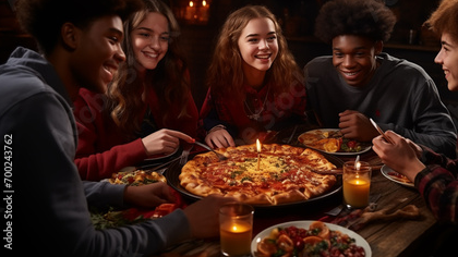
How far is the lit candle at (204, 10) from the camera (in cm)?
682.0
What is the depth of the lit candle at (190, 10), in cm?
691.4
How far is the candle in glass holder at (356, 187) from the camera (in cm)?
177.1
